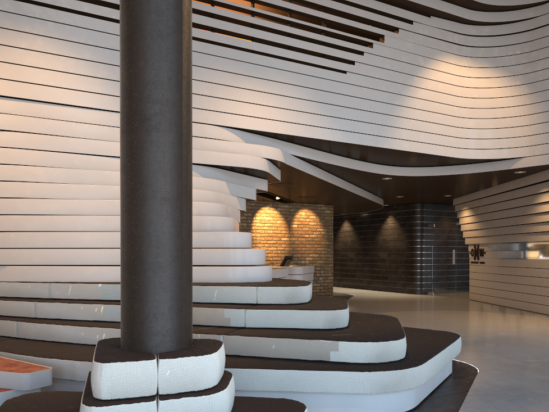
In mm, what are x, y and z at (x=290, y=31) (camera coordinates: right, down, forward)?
(223, -2450, 7312)

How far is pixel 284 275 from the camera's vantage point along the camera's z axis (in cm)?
973

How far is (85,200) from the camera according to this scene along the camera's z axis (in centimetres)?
541

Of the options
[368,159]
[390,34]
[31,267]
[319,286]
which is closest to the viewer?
[31,267]

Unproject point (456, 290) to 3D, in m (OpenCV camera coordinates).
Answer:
(5.05, 2.33, 13.65)

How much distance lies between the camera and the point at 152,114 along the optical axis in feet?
8.23

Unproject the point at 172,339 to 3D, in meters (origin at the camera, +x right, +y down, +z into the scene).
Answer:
(-0.52, 0.67, 2.44)

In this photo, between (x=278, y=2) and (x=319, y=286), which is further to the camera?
(x=319, y=286)

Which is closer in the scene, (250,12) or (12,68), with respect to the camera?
(12,68)

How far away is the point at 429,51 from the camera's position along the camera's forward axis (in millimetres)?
8716

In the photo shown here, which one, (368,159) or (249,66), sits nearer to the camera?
(249,66)

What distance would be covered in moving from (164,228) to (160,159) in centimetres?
34

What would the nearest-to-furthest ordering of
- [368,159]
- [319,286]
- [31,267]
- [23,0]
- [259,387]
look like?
[259,387] → [31,267] → [23,0] → [368,159] → [319,286]

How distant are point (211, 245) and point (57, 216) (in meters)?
1.70

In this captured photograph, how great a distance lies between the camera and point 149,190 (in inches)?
97.3

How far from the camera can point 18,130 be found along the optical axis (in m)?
5.41

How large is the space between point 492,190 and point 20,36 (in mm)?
9751

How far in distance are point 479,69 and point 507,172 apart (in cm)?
195

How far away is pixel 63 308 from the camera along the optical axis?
15.4ft

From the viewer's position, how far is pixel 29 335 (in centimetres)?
459

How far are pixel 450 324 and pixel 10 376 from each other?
7.04 metres

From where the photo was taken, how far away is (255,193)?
7.26 metres

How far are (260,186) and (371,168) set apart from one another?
271 centimetres
